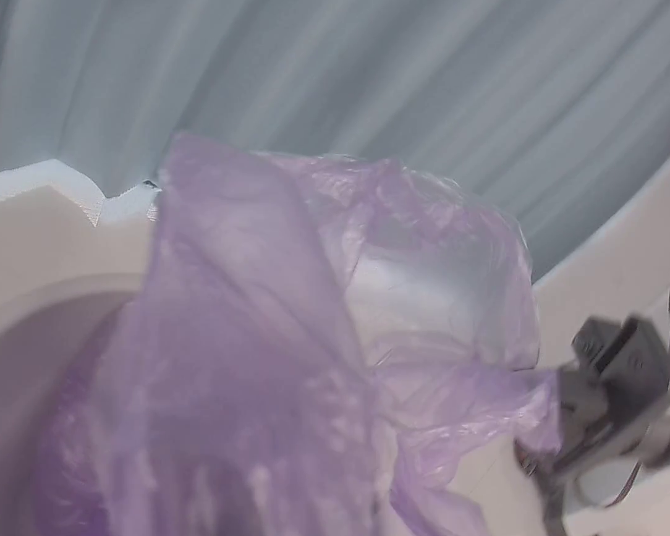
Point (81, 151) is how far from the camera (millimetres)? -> 434 millimetres.
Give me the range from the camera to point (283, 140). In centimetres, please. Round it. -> About 67 centimetres.
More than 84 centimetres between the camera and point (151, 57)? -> no
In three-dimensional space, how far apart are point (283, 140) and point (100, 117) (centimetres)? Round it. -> I'd say 36 centimetres.
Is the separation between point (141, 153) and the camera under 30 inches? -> yes
